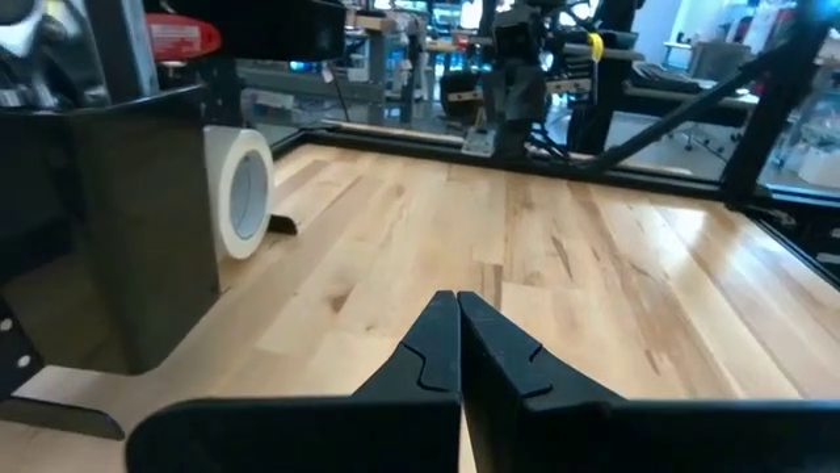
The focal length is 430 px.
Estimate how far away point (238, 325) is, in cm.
32.3
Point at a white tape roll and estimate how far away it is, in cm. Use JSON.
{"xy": [238, 153], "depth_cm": 35.0}
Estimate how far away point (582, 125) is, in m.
1.173
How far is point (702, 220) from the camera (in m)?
0.607
